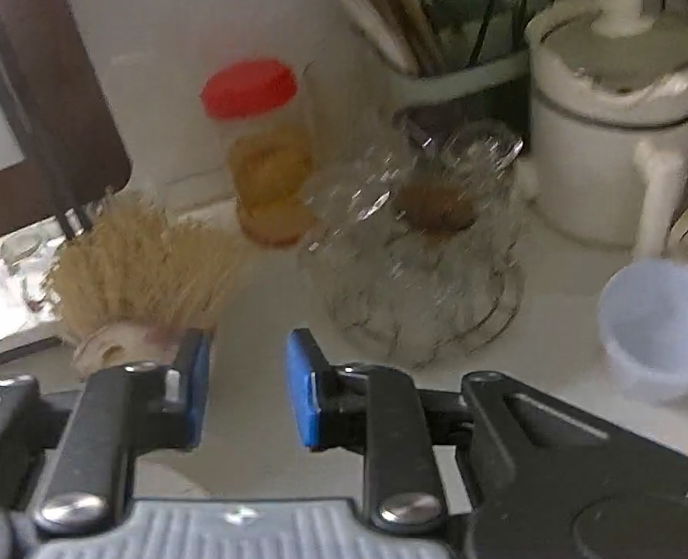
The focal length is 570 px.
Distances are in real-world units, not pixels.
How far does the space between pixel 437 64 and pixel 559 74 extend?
0.131 metres

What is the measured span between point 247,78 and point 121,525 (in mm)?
501

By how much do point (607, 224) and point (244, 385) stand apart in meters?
0.348

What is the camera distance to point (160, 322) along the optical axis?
0.403 meters

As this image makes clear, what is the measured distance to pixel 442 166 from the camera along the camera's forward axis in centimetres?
42.8

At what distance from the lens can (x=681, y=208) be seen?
0.487 metres

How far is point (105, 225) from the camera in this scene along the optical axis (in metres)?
0.426

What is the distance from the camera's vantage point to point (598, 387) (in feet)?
1.334

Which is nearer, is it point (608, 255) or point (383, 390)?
point (383, 390)

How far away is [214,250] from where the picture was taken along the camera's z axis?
0.434 m

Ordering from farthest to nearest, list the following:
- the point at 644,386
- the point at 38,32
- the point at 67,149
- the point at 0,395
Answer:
the point at 67,149, the point at 38,32, the point at 644,386, the point at 0,395

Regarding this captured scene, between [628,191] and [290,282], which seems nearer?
[628,191]

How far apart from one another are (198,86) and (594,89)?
381mm

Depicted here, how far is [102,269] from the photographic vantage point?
412 millimetres

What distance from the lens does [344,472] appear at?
15.43 inches

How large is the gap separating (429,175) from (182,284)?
20.2 cm

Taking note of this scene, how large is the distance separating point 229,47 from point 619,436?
54.6 cm

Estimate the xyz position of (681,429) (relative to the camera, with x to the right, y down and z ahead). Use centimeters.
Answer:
(25.3, 11.7, 36.5)

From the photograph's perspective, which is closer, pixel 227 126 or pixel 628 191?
pixel 628 191

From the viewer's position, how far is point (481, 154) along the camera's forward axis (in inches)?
16.80

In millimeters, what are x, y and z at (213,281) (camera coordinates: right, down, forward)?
(-96, 2, 419)

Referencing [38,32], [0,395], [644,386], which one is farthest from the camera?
[38,32]

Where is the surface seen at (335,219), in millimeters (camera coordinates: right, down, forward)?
(-6, -43, 415)
